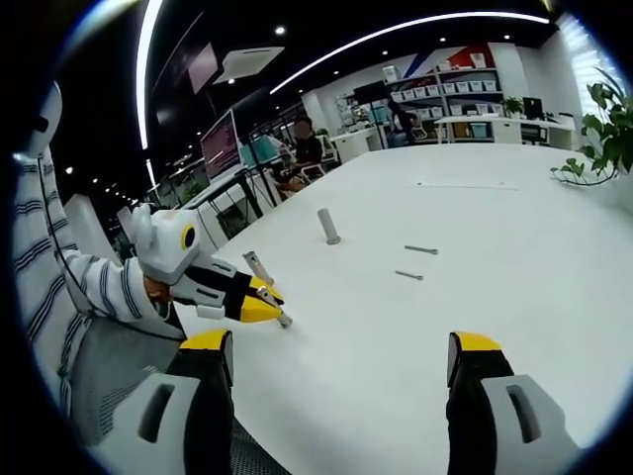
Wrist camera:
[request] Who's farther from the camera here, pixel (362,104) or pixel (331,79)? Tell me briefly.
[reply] Pixel (331,79) is the farther one.
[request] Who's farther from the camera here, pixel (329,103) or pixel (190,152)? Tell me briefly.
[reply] Pixel (329,103) is the farther one.
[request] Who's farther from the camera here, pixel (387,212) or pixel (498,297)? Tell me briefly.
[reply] Pixel (387,212) is the farther one.
